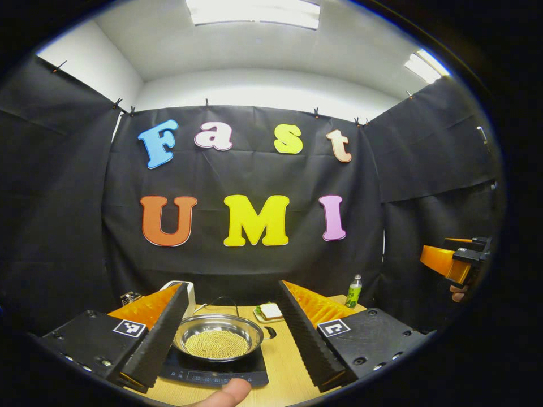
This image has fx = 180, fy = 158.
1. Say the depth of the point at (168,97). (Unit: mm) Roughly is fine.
about 1288 mm
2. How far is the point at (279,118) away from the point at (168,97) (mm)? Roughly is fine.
about 1174 mm
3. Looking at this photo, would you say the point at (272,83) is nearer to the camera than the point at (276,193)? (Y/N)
N
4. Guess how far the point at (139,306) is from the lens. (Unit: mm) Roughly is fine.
about 77 mm
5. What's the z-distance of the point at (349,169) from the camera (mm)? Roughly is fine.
about 1195 mm
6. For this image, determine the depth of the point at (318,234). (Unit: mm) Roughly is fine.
about 1058 mm
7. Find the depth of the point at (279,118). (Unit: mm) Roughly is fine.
about 1150 mm
